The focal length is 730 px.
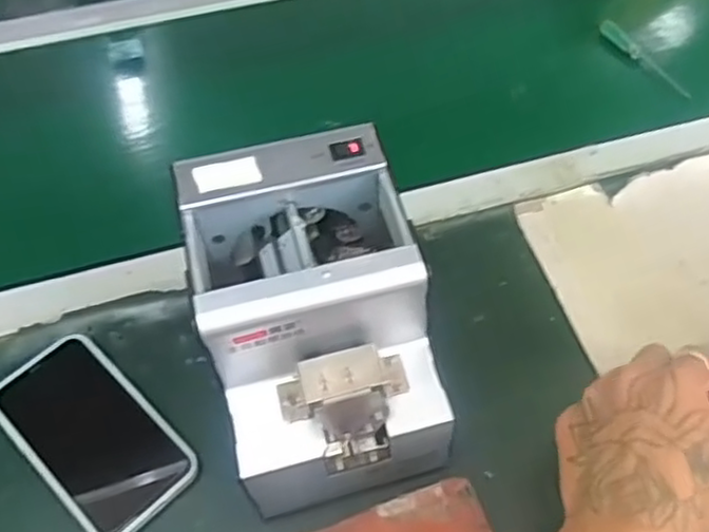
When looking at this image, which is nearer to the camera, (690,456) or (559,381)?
(690,456)

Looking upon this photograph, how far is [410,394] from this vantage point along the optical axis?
423mm

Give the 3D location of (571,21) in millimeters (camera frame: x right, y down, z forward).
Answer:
(264, -294, 862)

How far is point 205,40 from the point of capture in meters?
1.121

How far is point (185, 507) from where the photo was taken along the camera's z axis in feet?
1.546

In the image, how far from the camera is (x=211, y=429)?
0.495 meters

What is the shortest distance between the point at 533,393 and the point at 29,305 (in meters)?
0.380

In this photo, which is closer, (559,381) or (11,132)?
(559,381)

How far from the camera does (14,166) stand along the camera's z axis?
1.307m

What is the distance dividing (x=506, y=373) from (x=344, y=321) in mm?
149

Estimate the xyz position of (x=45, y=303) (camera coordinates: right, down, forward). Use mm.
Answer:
(-228, 29, 572)

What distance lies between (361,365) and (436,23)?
2.149 ft

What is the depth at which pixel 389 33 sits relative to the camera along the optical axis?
0.963 metres

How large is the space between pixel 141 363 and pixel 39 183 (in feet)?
3.027

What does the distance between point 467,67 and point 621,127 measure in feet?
0.704

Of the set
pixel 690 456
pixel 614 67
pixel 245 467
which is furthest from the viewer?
pixel 614 67

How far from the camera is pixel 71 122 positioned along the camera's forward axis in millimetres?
1331

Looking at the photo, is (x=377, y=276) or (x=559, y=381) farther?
(x=559, y=381)

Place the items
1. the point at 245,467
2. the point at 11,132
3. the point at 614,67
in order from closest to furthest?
the point at 245,467, the point at 614,67, the point at 11,132

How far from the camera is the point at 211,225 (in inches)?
17.85

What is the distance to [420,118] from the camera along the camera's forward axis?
100.6cm

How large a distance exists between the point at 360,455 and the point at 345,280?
0.345ft

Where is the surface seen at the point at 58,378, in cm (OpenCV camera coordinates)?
(-20.1, 7.8, 52.4)
